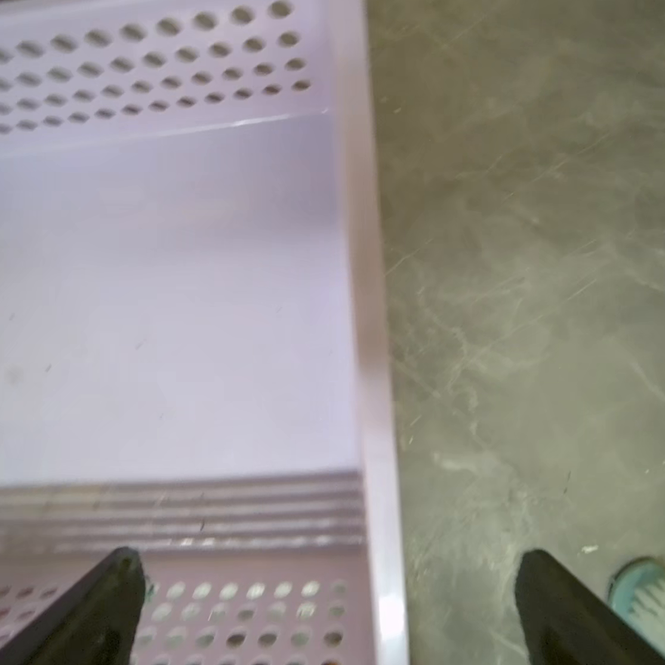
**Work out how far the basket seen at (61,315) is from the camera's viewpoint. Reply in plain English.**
9.6 inches or so.

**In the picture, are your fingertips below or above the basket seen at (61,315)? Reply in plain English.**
The fingertips appear below the basket seen at (61,315) in the picture.

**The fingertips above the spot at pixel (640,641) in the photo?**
Yes.

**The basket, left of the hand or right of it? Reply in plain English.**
Going by the photo, left.

